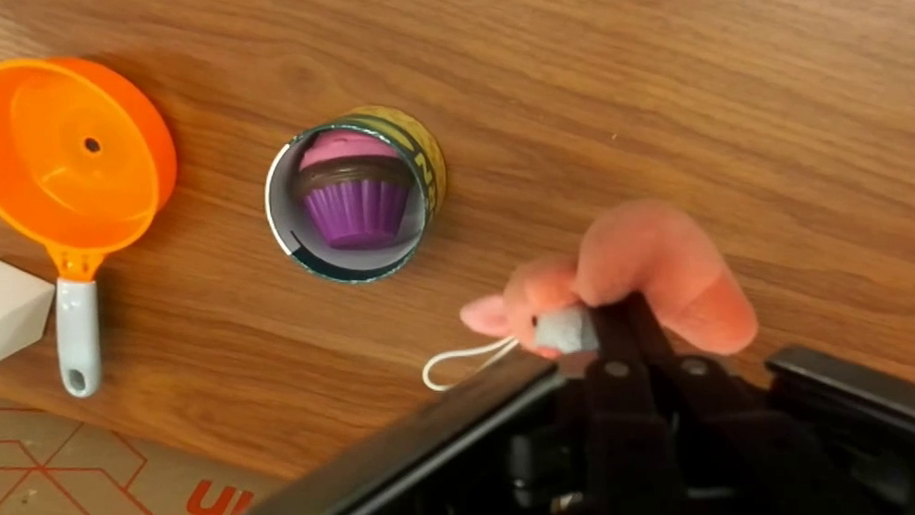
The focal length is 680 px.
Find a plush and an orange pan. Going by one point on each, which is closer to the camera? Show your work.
Plush: pixel (648, 253), depth ≈ 16.7 cm
Orange pan: pixel (65, 142), depth ≈ 31.5 cm
Comparison: 16.7 < 31.5
Answer: plush
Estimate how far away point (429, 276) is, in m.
0.33
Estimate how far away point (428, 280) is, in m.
0.33
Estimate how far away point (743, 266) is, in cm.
31.6
